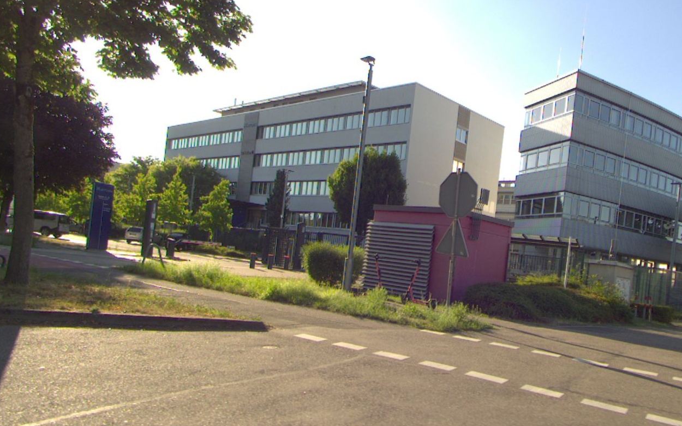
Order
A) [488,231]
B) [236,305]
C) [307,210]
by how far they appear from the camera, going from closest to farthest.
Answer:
[236,305] < [488,231] < [307,210]

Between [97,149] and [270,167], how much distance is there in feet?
134

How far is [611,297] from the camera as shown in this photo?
16.4m

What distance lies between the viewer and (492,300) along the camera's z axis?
46.8 feet

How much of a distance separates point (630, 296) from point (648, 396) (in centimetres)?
1600

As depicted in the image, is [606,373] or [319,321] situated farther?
[319,321]

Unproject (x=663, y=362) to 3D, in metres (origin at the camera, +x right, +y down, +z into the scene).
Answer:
(5.38, 2.38, 8.25)

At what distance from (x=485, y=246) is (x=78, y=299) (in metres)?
12.3

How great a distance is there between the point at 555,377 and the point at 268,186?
68.3m

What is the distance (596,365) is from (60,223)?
143ft

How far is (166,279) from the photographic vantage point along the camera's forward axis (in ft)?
47.9

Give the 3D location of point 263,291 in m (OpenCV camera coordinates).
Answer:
(-1.80, 1.80, 12.94)

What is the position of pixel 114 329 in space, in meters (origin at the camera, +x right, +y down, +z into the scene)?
(-3.01, 1.52, 7.55)

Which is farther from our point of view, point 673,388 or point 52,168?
point 52,168

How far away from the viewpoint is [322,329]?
8.79 meters

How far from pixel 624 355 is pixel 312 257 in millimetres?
13029

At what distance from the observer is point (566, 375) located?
6.74m

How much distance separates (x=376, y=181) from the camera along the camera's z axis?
4838cm

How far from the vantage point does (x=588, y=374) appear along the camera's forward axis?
6823 mm

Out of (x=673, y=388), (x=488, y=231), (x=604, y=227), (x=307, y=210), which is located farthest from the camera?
(x=307, y=210)

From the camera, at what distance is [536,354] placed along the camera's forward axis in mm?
7998

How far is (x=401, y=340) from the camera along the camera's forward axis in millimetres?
8382

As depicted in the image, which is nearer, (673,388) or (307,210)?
(673,388)
